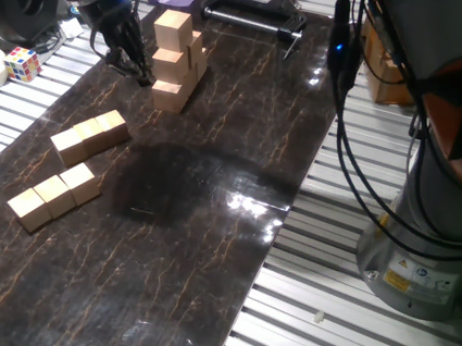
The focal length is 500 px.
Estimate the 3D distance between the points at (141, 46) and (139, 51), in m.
0.018
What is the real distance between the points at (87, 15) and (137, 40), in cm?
9.8
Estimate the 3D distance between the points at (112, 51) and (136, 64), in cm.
6.0
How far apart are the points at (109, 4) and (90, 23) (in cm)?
4.2
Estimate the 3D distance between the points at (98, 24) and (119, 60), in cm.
5.7
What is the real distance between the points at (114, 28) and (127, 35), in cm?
2.5
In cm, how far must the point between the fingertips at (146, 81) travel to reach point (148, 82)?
1.6
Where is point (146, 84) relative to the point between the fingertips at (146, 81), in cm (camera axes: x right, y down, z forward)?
0.2, 0.9, -1.7
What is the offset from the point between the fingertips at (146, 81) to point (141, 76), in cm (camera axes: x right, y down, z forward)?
-0.3, -0.1, -2.9
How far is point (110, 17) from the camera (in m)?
0.713
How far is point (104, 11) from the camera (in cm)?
70.6
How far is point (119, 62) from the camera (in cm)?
73.6
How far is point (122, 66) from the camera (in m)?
0.754
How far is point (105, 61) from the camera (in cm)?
73.8
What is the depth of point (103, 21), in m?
0.715
